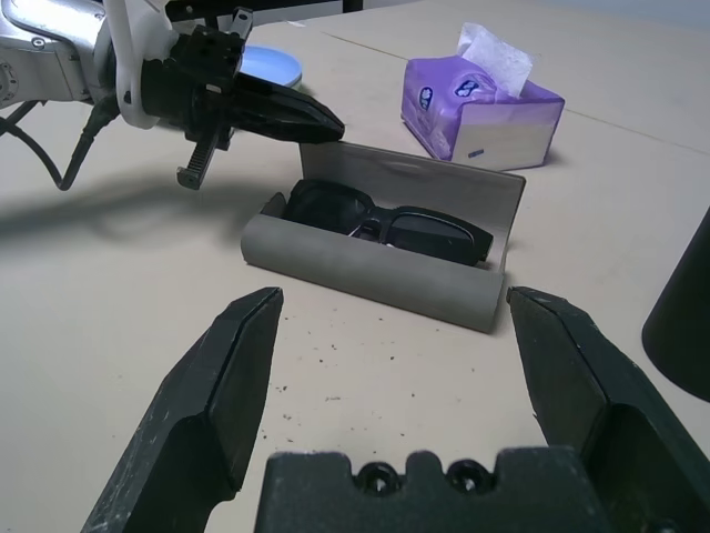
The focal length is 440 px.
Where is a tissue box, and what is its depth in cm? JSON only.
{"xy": [464, 119], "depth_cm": 33.9}
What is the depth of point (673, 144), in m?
0.434
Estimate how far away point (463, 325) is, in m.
0.234
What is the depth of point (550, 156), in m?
0.404
